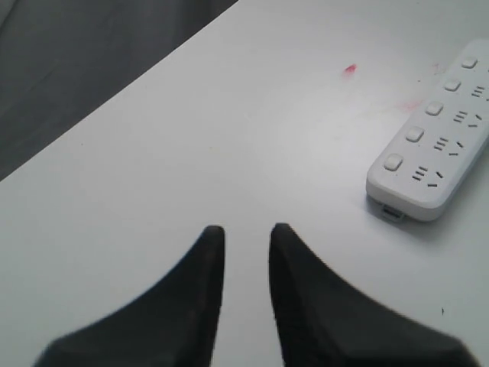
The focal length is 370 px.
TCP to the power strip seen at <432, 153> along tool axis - 9in
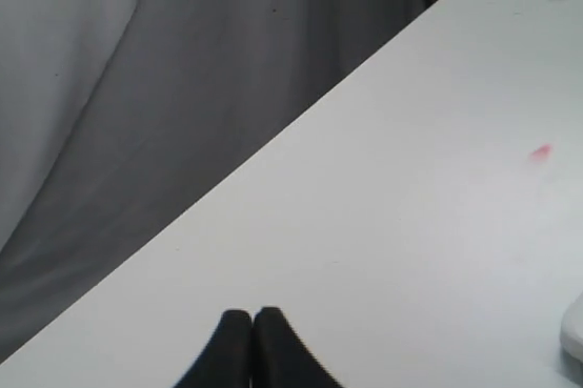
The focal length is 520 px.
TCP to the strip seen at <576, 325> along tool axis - 8in
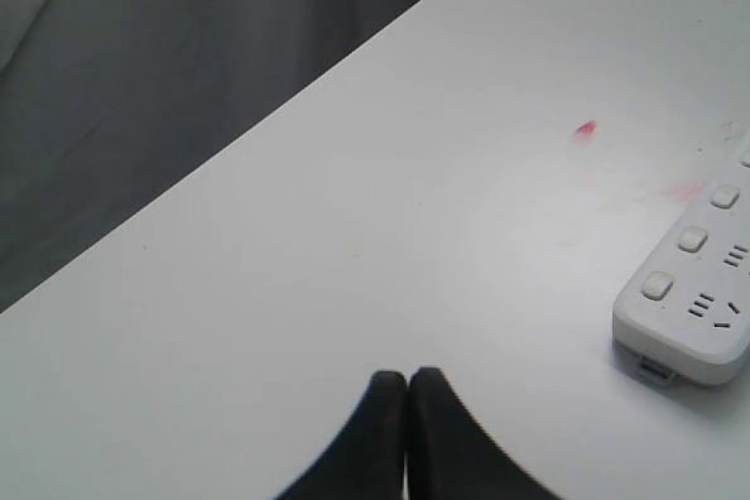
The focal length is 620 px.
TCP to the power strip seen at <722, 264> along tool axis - 9in
